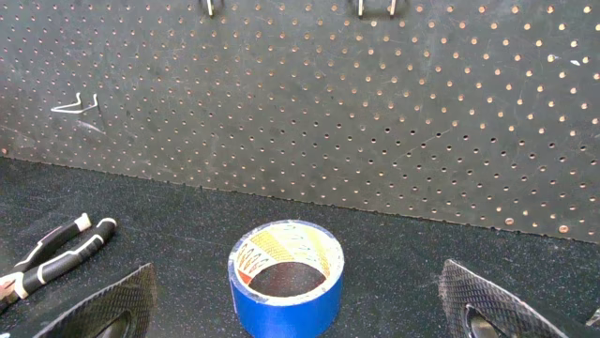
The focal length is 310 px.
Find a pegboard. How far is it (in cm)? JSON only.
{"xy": [415, 113], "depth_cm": 31.0}
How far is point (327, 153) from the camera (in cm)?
35.4
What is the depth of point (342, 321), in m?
0.249
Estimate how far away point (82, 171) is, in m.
0.461
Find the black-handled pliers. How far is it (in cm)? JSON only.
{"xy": [34, 271], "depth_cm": 28.2}
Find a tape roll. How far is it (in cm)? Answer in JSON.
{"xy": [286, 257], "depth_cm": 29.7}
